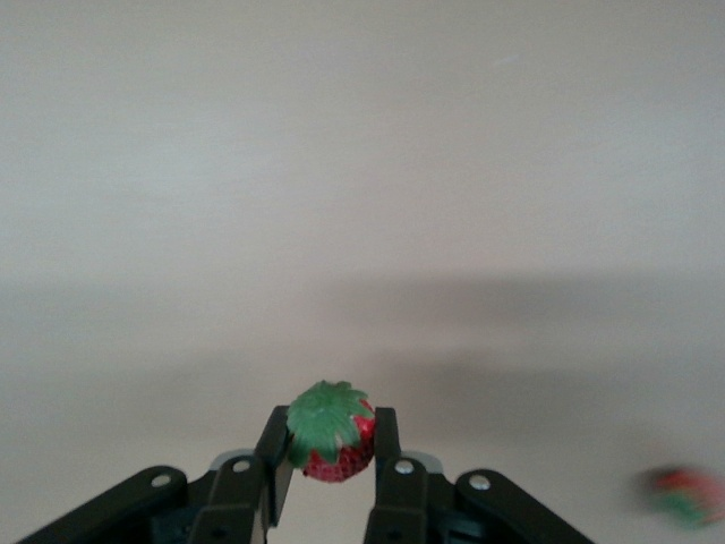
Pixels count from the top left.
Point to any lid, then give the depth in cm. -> Not visible
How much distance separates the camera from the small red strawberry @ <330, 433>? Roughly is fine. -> About 13 cm
